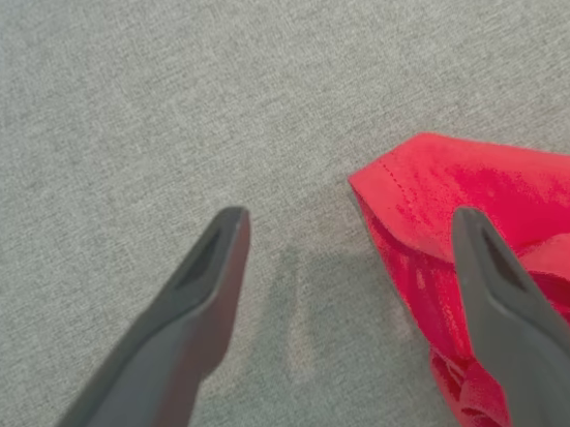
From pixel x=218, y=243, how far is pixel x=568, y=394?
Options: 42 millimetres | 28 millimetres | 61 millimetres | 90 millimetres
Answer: 61 millimetres
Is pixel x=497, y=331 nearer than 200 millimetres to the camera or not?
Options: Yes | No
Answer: Yes
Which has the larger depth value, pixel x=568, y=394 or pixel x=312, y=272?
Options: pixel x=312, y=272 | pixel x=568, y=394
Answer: pixel x=312, y=272
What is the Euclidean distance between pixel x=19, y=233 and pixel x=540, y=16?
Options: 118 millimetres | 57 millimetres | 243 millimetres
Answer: 243 millimetres
